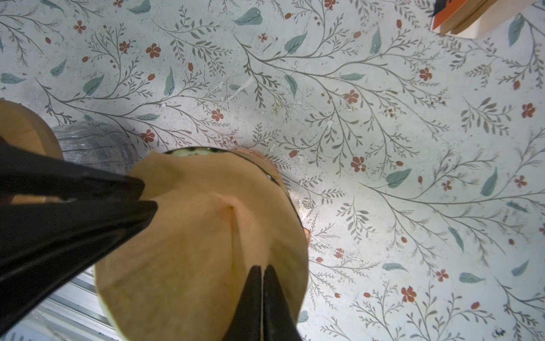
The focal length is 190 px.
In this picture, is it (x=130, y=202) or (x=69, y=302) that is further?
(x=69, y=302)

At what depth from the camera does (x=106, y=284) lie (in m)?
0.084

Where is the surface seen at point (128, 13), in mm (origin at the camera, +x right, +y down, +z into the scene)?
(-173, -177, 218)

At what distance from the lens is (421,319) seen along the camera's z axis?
251 millimetres

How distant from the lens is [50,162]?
0.053m

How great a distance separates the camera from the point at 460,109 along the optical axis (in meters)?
0.239

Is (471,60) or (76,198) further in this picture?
(471,60)

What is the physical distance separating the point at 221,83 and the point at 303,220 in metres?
0.185

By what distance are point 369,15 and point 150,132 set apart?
11.56 inches

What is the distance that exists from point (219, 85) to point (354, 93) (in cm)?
16.3

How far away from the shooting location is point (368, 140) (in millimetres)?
238

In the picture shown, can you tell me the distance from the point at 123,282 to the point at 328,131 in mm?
221

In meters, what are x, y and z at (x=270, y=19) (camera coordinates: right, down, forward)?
(-0.003, -0.168, 0.225)

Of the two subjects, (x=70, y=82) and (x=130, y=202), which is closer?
(x=130, y=202)

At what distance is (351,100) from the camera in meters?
0.234

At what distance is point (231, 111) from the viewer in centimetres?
22.9

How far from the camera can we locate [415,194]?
24.3 centimetres

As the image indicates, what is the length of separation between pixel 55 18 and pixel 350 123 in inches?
14.81

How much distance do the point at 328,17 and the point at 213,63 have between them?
0.476ft

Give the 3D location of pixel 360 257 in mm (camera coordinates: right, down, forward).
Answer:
(107, 100, 244)

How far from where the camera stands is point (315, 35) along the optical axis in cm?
22.9
